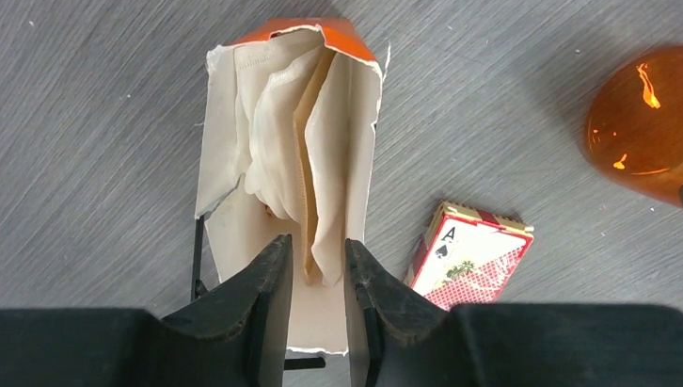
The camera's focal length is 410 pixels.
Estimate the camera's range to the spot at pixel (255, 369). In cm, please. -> 6.9
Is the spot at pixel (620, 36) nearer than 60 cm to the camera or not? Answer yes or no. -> yes
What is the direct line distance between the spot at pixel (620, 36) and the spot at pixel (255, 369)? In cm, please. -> 28.1
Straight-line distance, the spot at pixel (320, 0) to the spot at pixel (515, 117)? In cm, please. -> 14.4
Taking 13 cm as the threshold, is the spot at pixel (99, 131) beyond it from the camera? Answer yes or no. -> yes
